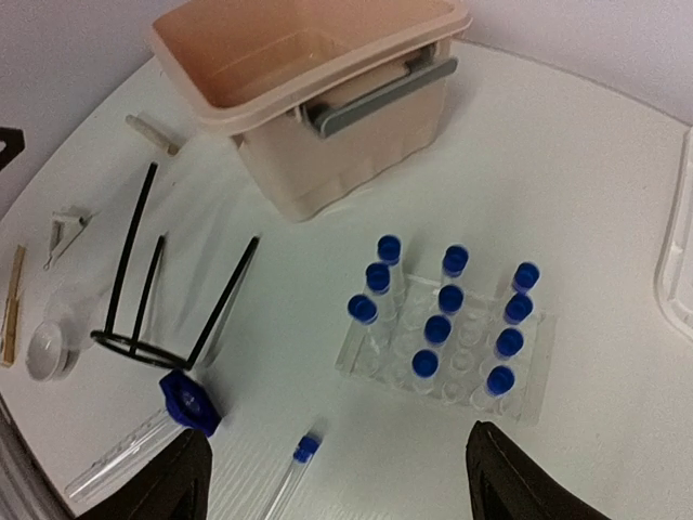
Between pixel <465, 261> and pixel <483, 145>, the one that comes first in depth is pixel <465, 261>.
In this photo, of pixel <620, 250> and pixel <454, 453>, the more distant one is pixel <620, 250>.
Pixel <416, 440> appears at a camera distance of twenty-three centimetres.
The camera is separated from pixel <611, 244> by twenty-six centimetres.
